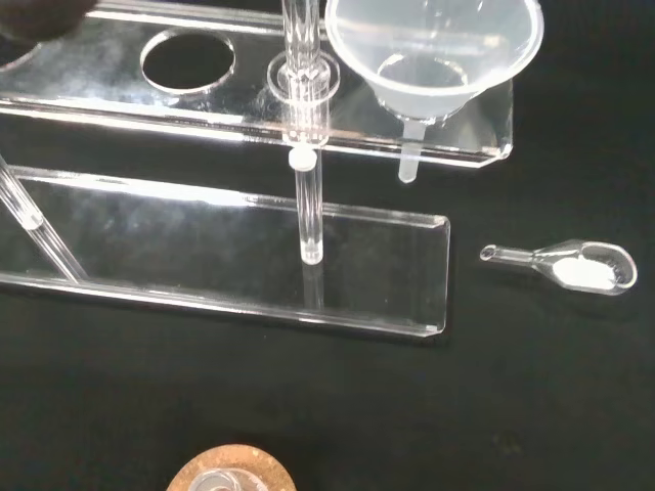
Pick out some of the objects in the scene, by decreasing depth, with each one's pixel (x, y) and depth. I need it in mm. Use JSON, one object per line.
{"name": "clear glass tube", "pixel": [12, 193], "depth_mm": 472}
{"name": "glass weighing scoop", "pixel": [602, 268], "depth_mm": 449}
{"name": "clear glass tube", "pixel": [306, 162], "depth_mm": 317}
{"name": "clear acrylic rack", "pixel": [233, 76], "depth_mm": 304}
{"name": "clear plastic funnel", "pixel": [422, 59], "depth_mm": 284}
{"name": "clear glass tube", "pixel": [301, 17], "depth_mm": 274}

